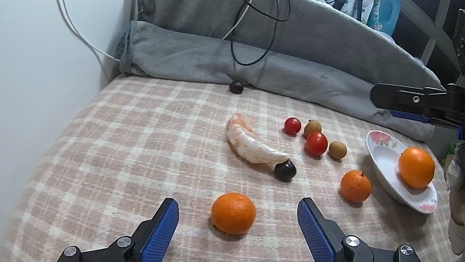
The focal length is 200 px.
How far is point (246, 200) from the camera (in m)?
0.159
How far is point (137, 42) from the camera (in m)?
0.297
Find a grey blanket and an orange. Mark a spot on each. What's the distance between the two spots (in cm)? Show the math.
Grey blanket: pixel (325, 58), depth: about 36.9 cm
Orange: pixel (232, 210), depth: about 14.8 cm
Difference across the image: about 29.9 cm
Depth difference = 36.9 - 14.8 = 22.1 cm
Straight-line distance = sqrt(difference across the image^2 + depth difference^2) = sqrt(29.9^2 + 22.1^2) = 37.2 cm
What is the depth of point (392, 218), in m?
0.204
